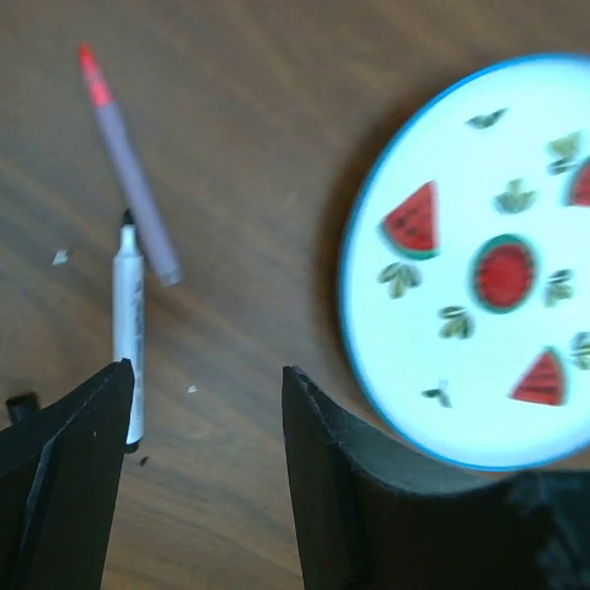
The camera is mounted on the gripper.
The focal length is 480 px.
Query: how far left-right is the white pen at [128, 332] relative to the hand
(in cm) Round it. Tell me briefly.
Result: Should be 4 cm to the left.
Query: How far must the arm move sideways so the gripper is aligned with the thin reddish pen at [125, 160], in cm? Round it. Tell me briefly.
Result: Something like 4 cm to the left.
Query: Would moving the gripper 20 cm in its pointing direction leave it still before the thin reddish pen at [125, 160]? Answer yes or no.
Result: no
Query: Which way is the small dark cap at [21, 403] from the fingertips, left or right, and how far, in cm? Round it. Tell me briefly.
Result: About 9 cm to the left.
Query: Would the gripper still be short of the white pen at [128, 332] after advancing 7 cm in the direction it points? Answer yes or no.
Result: no
